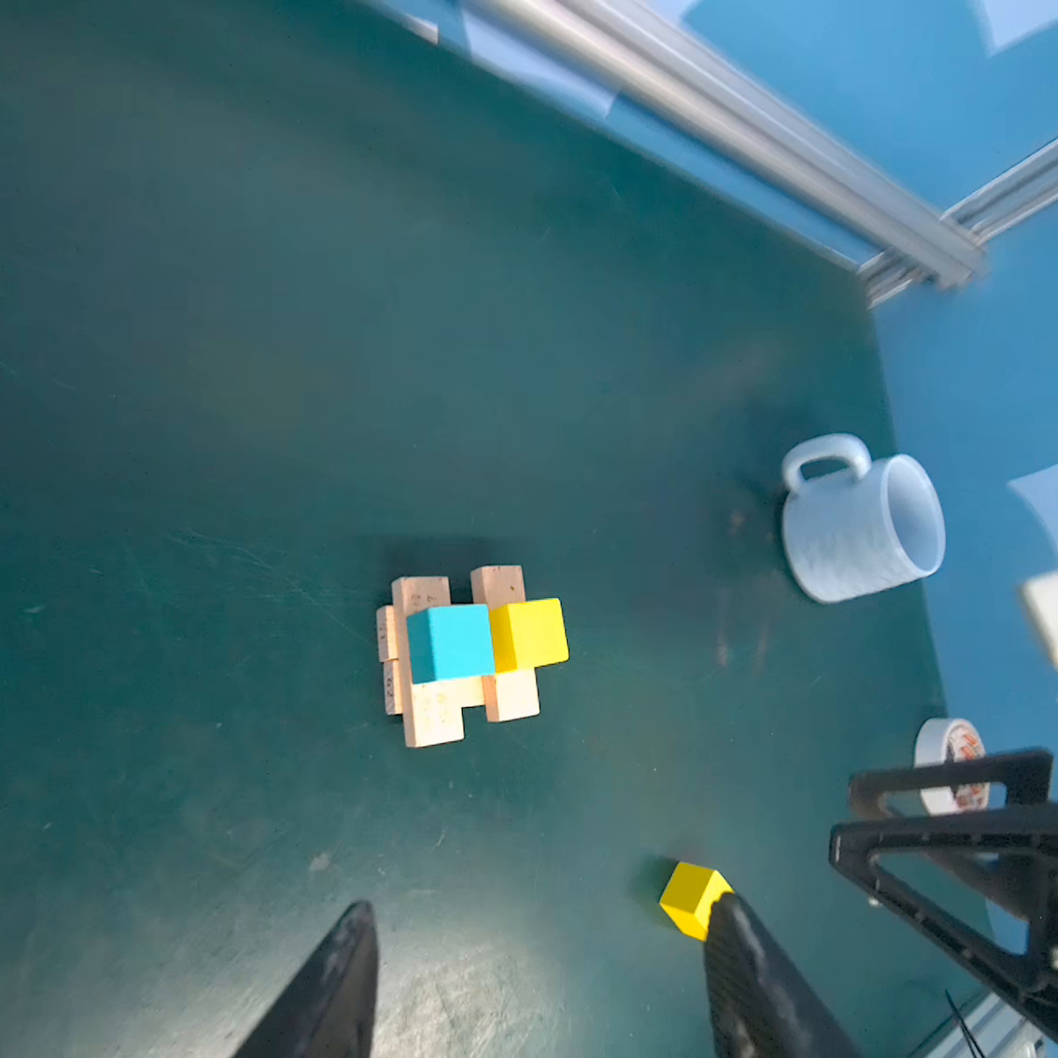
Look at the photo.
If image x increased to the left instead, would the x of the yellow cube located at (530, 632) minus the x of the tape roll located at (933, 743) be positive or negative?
positive
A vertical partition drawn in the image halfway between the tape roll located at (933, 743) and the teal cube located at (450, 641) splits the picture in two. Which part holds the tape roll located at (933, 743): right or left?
right
